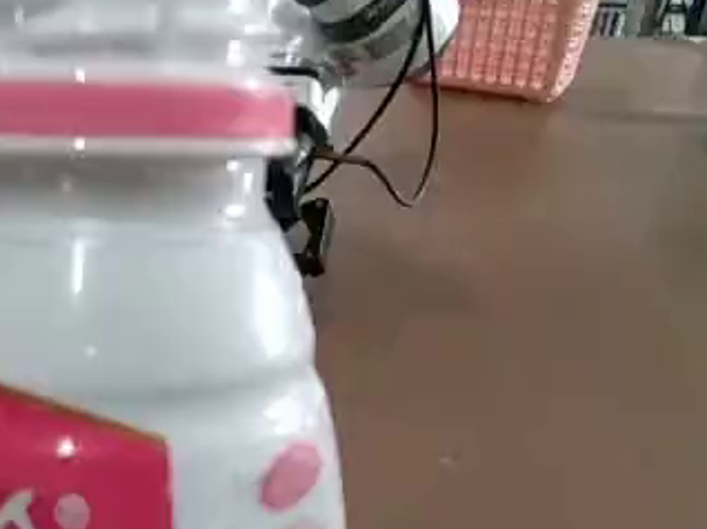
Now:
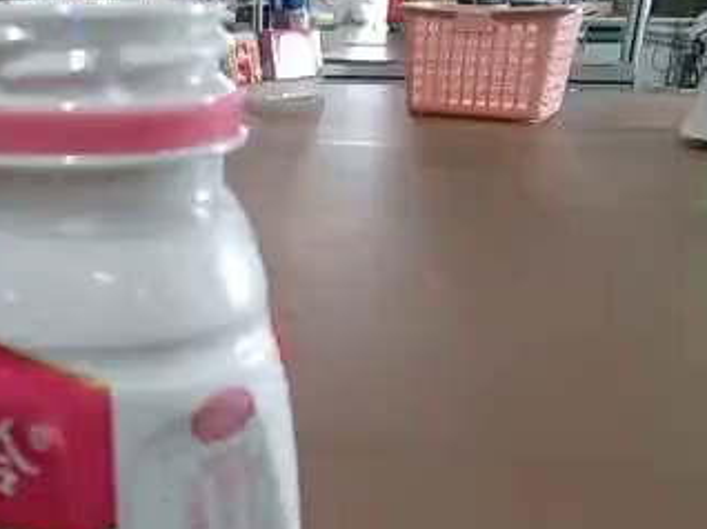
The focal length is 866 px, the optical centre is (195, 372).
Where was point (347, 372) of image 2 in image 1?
out of view
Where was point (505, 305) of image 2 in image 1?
[597, 511]
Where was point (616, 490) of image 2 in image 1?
out of view
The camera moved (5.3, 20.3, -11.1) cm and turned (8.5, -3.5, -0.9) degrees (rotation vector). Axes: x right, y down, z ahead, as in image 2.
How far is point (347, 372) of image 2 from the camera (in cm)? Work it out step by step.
In image 1: out of view, so can't triangulate
Depth by eye ≈ 48.2 cm
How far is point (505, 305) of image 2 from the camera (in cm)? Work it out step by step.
In image 1: (597, 511)
Lens distortion: small
With the camera's turn undone = (597, 511) rotated by (-8.5, 3.5, 0.9) degrees = (676, 661)
Parallax in y = 661 - 305 = 356 px
Pixels from centre = 661 - 372 = 289 px
Depth = (focal length * move down - pixels from centre * move ahead) / parallax = (866 * 20.3 - 289 * (-11.1)) / 356 = (17579.8 - (-3207.9)) / 356 = 20787.7 / 356 = 58.4 cm
